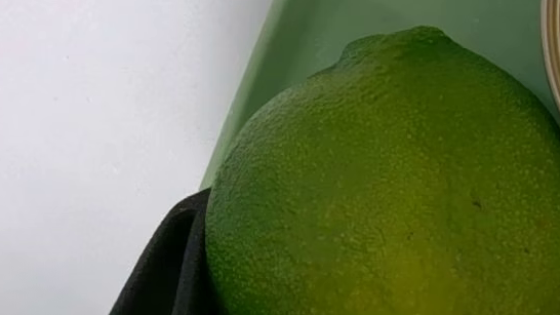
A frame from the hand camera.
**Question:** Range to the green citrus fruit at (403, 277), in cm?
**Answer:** It's roughly 8.3 centimetres from the lens.

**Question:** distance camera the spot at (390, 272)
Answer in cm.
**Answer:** About 8.4 centimetres.

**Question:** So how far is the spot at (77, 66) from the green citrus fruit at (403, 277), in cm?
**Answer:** roughly 12.8 centimetres

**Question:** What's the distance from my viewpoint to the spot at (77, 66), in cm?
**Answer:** I'd say 18.5 centimetres.

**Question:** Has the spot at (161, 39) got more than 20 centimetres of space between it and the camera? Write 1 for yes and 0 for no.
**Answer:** 0

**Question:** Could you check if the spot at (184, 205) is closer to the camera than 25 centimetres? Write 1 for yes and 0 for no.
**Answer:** 1

